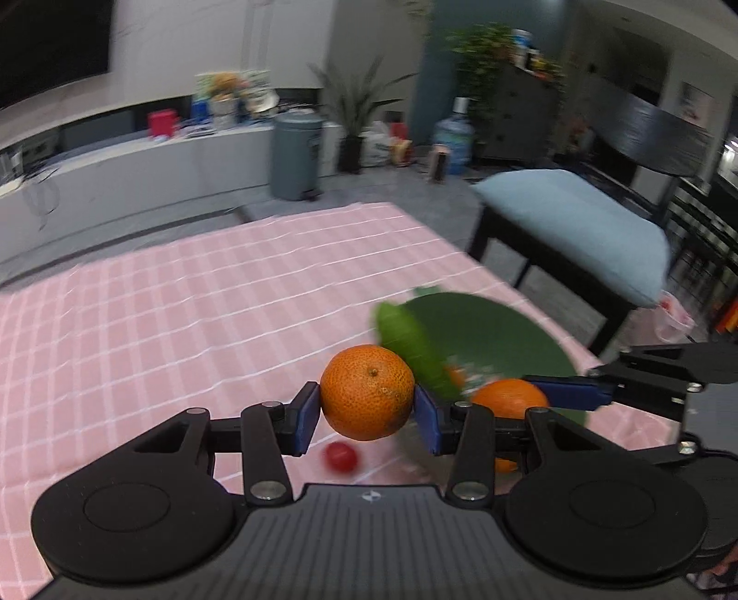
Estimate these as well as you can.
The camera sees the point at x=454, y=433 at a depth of 3.9 inches.
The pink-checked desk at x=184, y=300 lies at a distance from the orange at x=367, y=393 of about 13.3 inches.
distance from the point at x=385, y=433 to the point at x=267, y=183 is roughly 68.2 inches
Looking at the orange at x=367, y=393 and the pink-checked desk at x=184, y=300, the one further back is the pink-checked desk.
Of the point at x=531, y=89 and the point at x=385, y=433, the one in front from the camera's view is the point at x=385, y=433.
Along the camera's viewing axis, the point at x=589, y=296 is 23.0 inches out.
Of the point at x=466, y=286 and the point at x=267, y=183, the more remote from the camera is the point at x=267, y=183.
